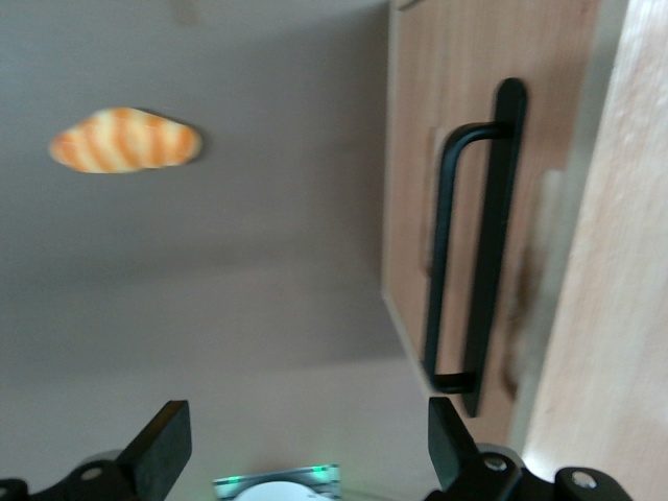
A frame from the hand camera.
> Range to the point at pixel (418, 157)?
I'd estimate 353 mm.
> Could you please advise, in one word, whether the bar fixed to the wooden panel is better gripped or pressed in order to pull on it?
Gripped
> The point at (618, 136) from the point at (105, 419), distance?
Roughly 664 mm in a straight line.
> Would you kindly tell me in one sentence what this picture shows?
A gripper's dark fingers are near a light wooden furniture front with a black handle, while an orange-and-cream striped item that looks like bread lies on a plain grey surface.
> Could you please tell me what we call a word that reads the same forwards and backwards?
It is called a palindrome.
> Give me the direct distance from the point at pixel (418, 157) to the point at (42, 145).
Best guess: 386 mm.
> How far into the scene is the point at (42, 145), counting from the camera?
Its depth is about 421 mm.
